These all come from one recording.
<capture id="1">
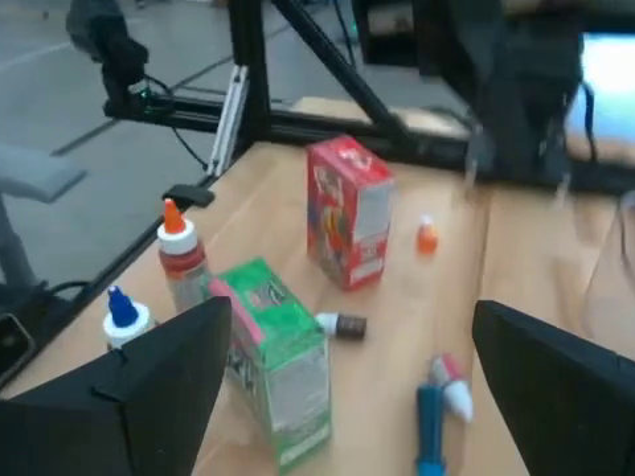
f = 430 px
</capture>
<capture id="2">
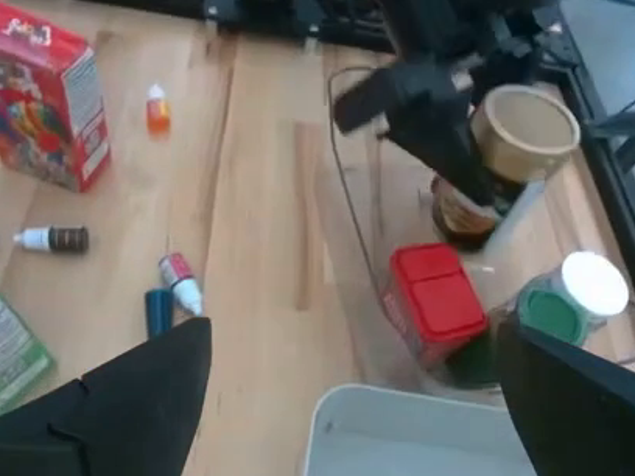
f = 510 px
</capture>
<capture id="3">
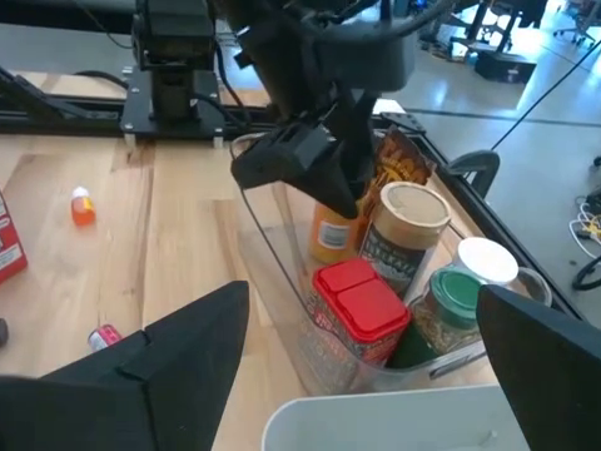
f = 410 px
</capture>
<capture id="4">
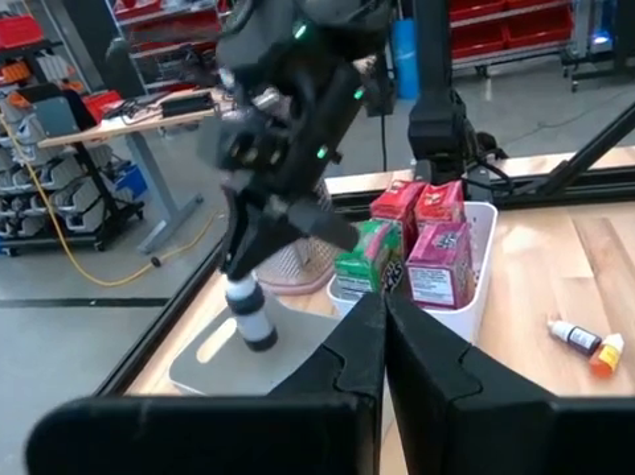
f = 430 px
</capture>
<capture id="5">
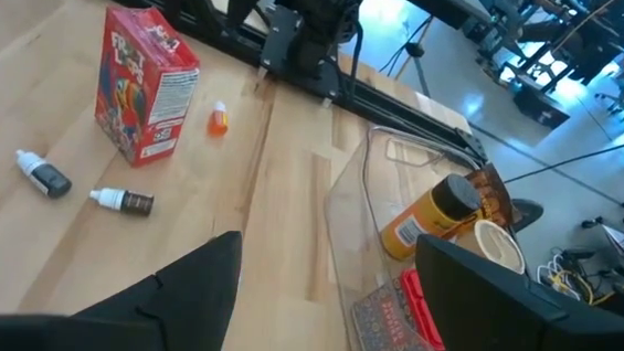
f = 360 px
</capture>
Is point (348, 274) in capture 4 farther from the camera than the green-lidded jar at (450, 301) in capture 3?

Yes

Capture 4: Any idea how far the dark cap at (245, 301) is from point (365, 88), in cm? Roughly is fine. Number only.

22

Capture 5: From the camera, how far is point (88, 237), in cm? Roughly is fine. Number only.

28

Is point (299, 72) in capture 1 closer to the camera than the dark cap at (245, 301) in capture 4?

No

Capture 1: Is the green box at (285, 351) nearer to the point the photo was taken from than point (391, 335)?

Yes

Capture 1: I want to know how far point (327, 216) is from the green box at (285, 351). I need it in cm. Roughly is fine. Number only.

19

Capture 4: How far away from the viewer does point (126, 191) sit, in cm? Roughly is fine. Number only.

326

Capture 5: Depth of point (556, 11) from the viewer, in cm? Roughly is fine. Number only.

398

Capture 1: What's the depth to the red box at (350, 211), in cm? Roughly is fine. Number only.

34

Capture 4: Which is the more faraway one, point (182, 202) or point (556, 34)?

point (556, 34)

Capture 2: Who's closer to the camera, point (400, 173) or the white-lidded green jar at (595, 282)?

white-lidded green jar at (595, 282)

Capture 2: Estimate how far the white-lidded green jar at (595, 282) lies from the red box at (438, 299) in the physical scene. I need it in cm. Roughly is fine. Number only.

10

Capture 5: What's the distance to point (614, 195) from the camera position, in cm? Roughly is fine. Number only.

361

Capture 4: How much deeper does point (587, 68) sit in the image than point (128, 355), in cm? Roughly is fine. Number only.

331

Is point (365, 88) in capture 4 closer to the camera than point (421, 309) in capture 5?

No

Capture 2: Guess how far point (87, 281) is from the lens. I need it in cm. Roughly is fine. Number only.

36

